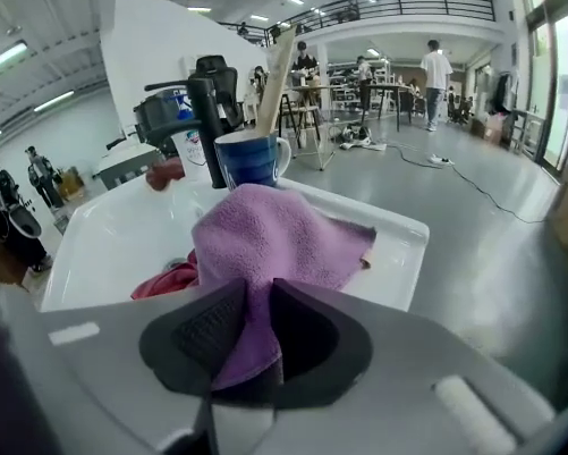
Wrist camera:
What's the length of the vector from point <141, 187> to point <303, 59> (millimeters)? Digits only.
3595
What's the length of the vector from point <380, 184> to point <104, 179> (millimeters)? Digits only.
1847
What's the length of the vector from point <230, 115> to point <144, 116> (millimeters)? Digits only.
1688
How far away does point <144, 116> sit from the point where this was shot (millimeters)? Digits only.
1750
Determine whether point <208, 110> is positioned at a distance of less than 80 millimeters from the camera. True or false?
false
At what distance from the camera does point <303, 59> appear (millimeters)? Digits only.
2229
